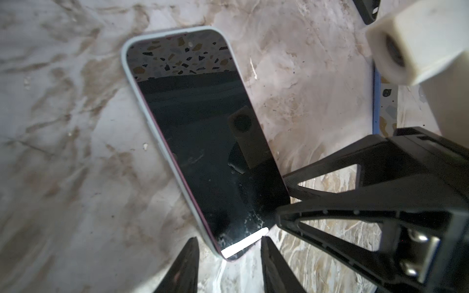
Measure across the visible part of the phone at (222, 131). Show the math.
Actual size ≈ 7.9 cm
Opposite edges: (164, 157), (256, 117)
Size in the image = sqrt((256 - 164)^2 + (157 - 117)^2) = 100 px
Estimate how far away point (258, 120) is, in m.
0.15
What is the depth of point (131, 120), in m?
0.10
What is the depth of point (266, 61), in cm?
15.8
